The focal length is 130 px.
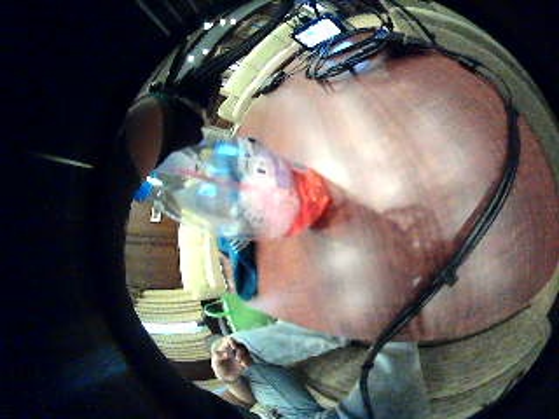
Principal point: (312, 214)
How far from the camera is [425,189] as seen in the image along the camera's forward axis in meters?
0.074

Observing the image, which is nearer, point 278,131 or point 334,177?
point 334,177

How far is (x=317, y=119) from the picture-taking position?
0.154 metres

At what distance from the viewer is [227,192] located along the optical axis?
6.4 centimetres

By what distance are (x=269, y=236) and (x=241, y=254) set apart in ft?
0.501

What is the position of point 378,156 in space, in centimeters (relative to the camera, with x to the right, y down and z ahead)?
(5.6, -4.9, 10.0)

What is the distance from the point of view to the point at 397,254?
3.30 inches

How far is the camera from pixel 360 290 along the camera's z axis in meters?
0.098

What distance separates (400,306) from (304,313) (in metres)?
0.111

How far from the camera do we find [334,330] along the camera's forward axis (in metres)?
0.107

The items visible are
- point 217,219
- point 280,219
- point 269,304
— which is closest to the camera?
point 217,219

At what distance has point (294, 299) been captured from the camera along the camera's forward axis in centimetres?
15.0

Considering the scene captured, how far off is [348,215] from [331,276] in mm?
61

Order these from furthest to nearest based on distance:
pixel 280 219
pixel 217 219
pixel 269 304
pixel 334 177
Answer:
1. pixel 269 304
2. pixel 334 177
3. pixel 280 219
4. pixel 217 219

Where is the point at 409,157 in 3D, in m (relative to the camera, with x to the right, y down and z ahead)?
(0.075, -0.043, 0.082)

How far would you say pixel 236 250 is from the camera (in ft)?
0.668

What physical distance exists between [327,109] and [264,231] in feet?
0.555

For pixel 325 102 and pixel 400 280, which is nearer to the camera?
pixel 400 280

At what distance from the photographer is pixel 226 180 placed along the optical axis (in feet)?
0.202

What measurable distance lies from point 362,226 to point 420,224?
45 millimetres

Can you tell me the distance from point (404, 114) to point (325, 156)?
3.58 inches

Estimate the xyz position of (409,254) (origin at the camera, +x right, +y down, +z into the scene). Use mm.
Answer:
(69, 28, 78)

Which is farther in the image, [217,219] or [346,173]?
[346,173]
